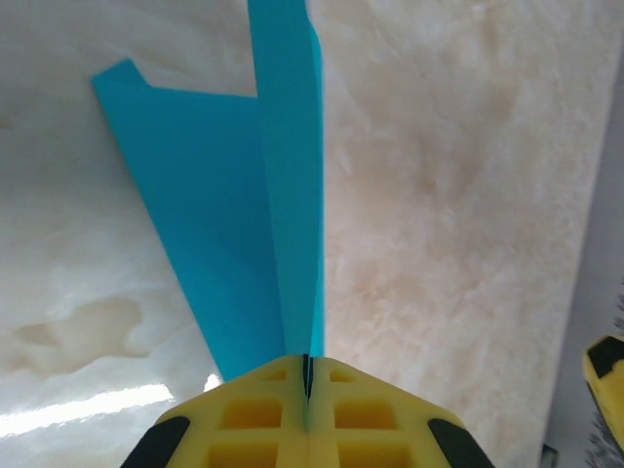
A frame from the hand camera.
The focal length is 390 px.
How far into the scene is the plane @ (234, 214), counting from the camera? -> About 16.9 cm
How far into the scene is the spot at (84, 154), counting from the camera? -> About 13.1 cm
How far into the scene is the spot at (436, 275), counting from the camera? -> About 28.8 cm
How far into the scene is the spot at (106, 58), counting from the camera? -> About 13.1 cm
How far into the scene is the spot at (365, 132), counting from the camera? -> About 21.6 cm
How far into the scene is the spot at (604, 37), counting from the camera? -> About 44.8 cm
